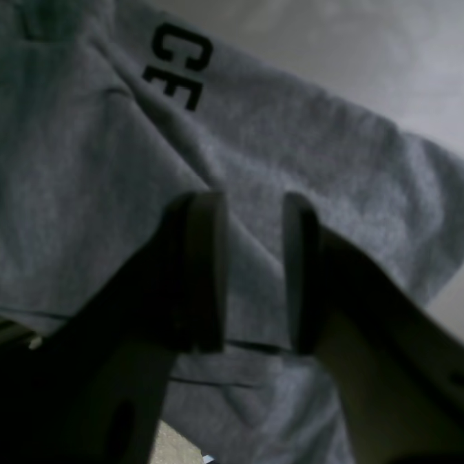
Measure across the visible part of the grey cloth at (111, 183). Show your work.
Real size ≈ 19.3 cm
Endpoints: (25, 323), (203, 36)
Apparent size = √((203 − 25)² + (323 − 36)²) = 338 px
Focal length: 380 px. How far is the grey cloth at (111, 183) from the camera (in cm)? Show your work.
Distance = focal length × real size / apparent size = 380 × 19.3 / 338 = 21.7 cm
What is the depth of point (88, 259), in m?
0.213
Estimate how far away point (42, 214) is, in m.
0.210
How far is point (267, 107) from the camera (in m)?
0.224
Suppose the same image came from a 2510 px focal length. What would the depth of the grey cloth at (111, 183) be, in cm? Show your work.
Distance = focal length × real size / apparent size = 2510 × 19.3 / 338 = 143.3 cm
